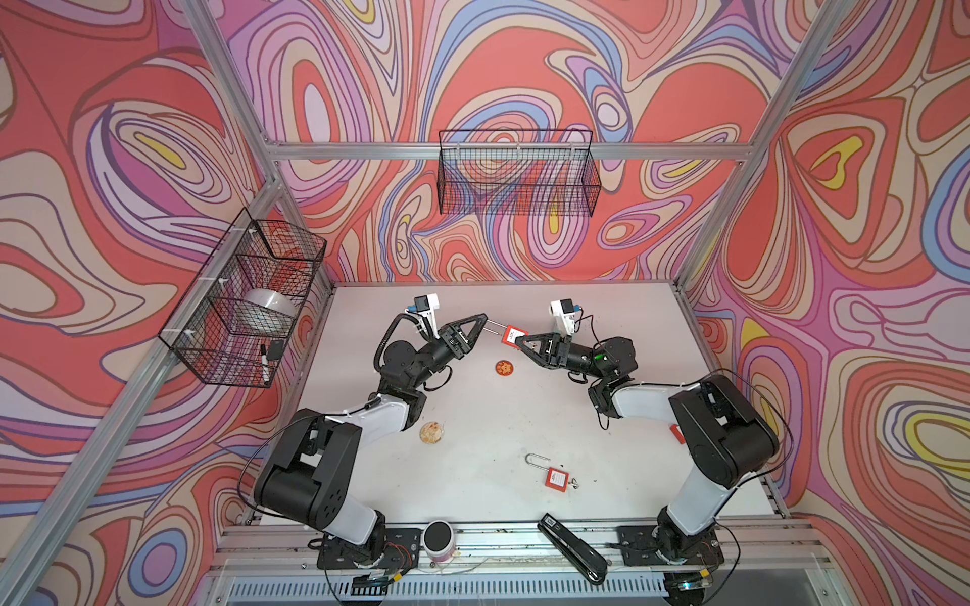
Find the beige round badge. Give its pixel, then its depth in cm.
(431, 433), 89.8 cm
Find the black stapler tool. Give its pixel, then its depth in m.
(591, 565), 0.676 m
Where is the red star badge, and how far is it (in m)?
(504, 368), 1.023 m
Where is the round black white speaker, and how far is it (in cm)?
(438, 536), 71.4 cm
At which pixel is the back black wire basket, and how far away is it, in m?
(540, 172), 1.004 m
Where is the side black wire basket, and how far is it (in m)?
(230, 328), 0.755 m
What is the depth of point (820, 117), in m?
0.768
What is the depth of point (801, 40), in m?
0.773
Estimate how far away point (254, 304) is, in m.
0.696
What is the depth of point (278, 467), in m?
0.463
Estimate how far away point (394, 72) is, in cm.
82.3
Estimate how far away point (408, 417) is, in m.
0.680
